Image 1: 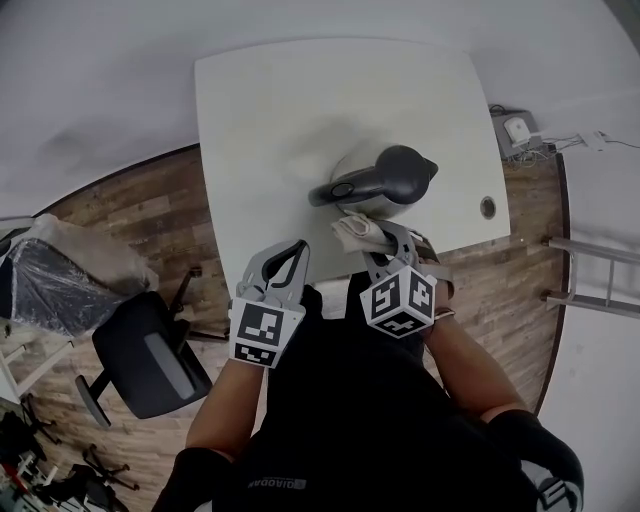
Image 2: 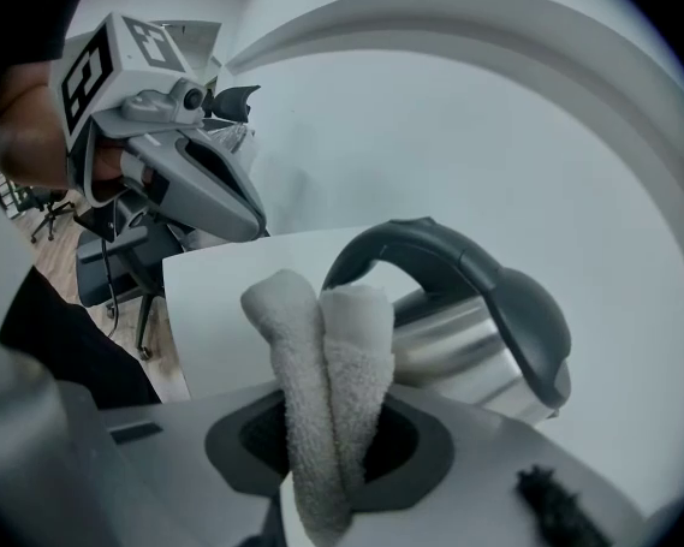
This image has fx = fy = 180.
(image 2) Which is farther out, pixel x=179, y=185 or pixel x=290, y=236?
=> pixel x=290, y=236
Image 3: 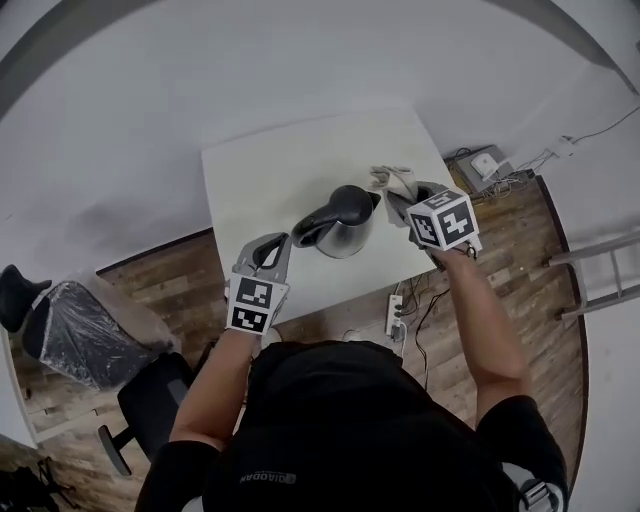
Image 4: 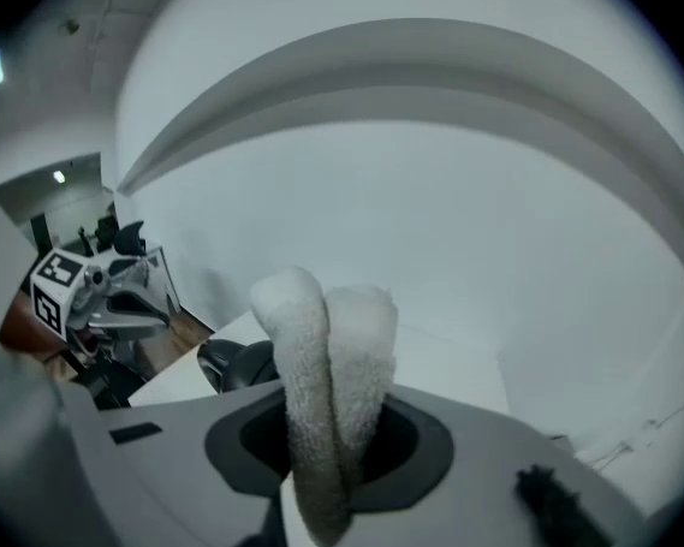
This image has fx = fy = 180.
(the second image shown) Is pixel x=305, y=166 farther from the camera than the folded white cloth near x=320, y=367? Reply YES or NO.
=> YES
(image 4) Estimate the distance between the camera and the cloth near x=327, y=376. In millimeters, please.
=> 73 mm
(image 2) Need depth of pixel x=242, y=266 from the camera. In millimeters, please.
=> 281 mm
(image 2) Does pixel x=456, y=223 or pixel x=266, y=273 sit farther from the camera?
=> pixel x=456, y=223
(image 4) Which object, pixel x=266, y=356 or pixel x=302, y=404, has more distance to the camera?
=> pixel x=266, y=356
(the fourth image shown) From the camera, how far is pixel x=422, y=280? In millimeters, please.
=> 464 mm
